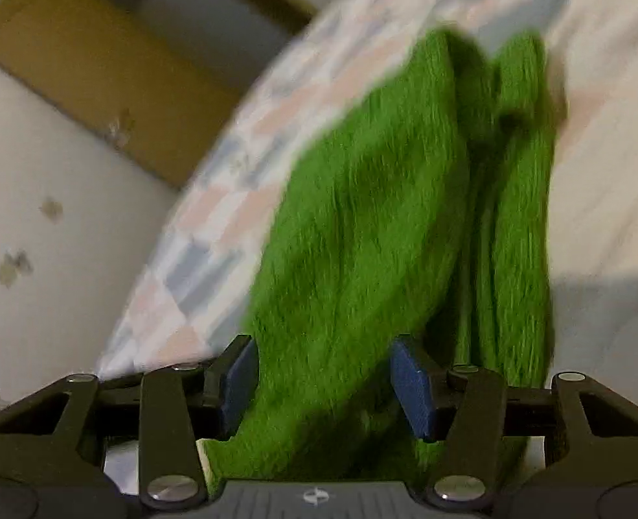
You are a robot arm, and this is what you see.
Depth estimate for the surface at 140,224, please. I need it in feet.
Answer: 7.5 feet
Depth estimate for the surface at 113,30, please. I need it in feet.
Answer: 8.0 feet
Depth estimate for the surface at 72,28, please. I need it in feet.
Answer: 7.4 feet
